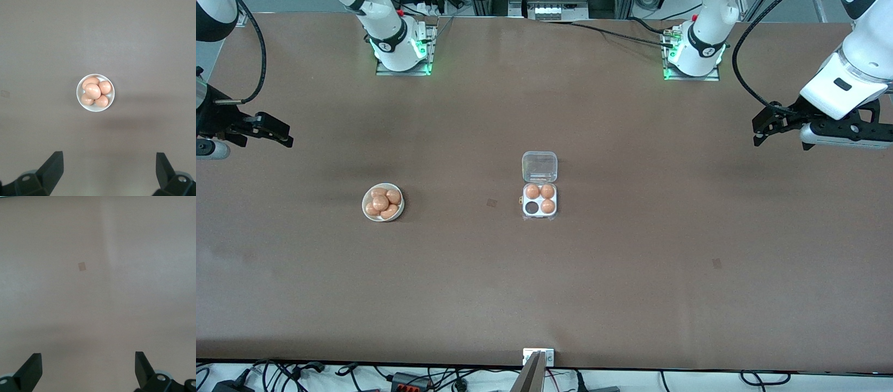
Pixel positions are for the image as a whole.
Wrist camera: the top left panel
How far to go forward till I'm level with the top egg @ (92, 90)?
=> Roughly 0.314 m ahead of the tips.
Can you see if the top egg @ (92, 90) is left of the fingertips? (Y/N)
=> Y
